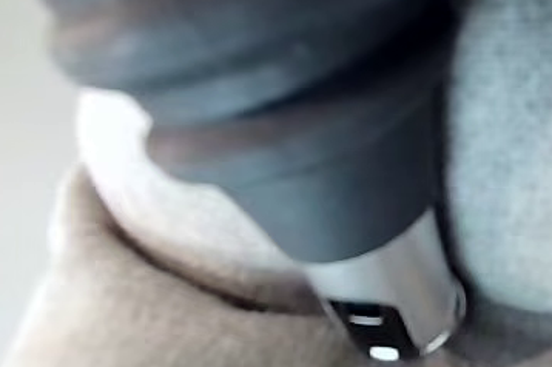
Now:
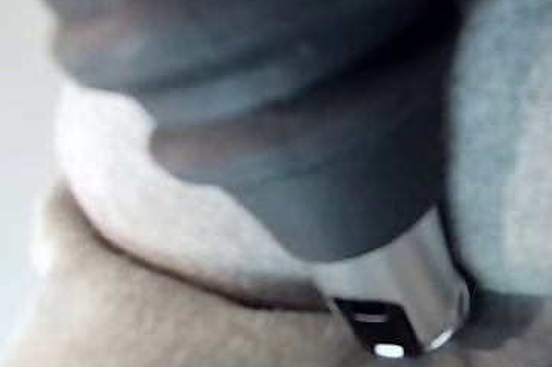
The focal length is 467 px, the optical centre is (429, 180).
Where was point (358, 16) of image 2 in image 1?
on the gripper
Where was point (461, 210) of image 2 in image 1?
moved
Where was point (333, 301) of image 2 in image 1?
on the gripper
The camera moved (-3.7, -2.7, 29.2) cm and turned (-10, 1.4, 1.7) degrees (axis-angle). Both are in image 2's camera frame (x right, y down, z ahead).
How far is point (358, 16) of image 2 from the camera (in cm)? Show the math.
Match in image 1: it moves with the camera, so can't triangulate
Depth by eye ≈ 5.3 cm
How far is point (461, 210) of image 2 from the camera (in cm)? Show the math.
Match in image 1: it moved, so can't triangulate
Depth by eye ≈ 7.5 cm
